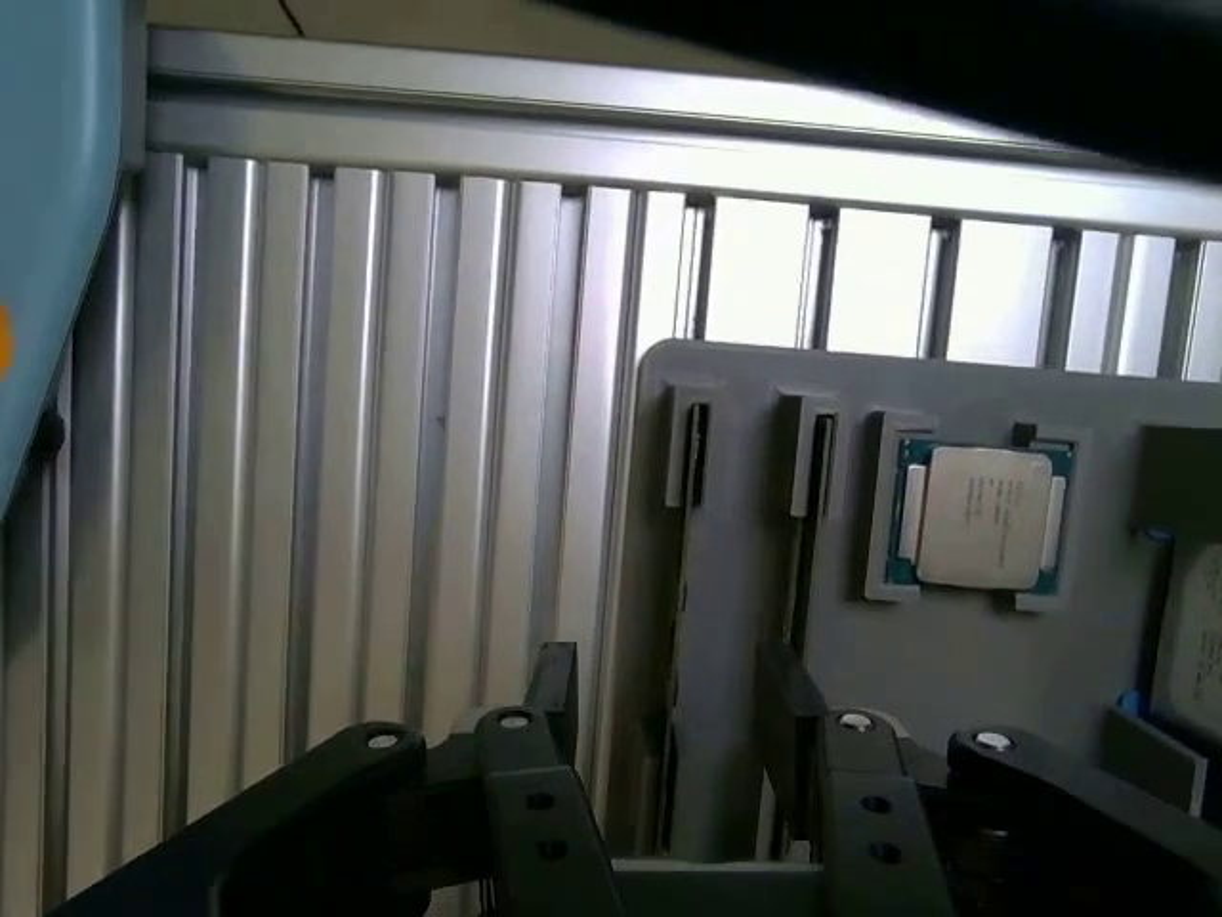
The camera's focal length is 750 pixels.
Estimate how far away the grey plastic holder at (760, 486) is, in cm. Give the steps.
True size ≈ 17.1 cm
Edge pixels: (620, 593), (1139, 638)
Apparent size = √((1139 - 620)² + (638 - 593)²) = 521 px
Depth = focal length · true size / apparent size = 750 · 17.1 / 521 = 24.6 cm
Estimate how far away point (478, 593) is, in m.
0.250
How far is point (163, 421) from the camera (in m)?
0.245
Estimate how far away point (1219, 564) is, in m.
0.217
